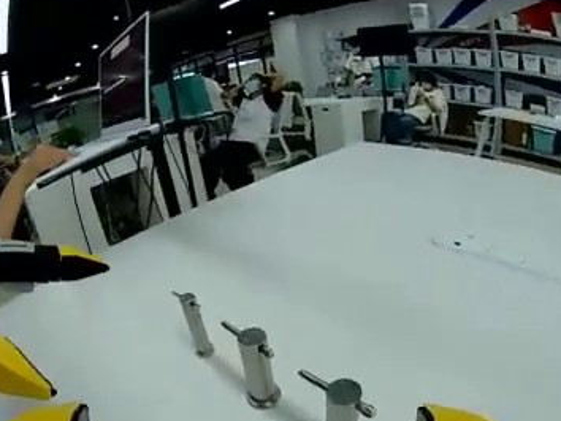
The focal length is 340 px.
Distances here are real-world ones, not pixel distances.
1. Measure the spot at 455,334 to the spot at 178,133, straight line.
1.85 m
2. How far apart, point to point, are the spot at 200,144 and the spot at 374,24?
4.35 m
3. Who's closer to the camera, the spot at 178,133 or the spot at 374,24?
the spot at 178,133
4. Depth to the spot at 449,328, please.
0.27 m
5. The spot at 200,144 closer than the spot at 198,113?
no
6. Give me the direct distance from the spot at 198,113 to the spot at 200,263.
1.55 m
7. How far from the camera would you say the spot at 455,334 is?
0.27 m
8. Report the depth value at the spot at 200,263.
0.44 m
